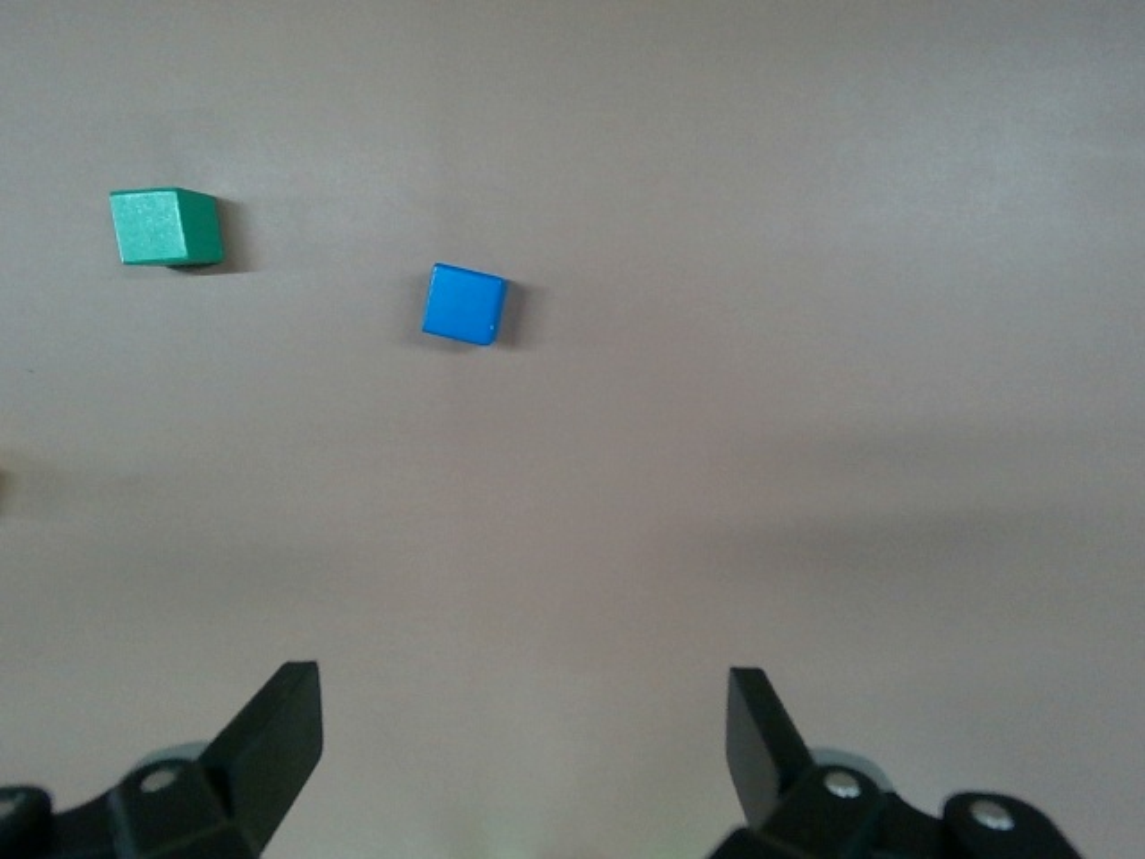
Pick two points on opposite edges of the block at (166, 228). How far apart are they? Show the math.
Physical size ≈ 5.3 cm
Opposite edges: (166, 188), (166, 265)
Apparent size = 265 - 188 = 77 px
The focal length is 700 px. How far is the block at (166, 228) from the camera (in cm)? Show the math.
Depth = focal length · physical size / apparent size = 700 · 5.3 / 77 = 48.2 cm
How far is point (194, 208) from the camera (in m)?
0.499
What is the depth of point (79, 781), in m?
0.624
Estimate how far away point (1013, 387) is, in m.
0.544
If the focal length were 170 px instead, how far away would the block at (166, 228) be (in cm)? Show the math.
Depth = focal length · physical size / apparent size = 170 · 5.3 / 77 = 11.7 cm
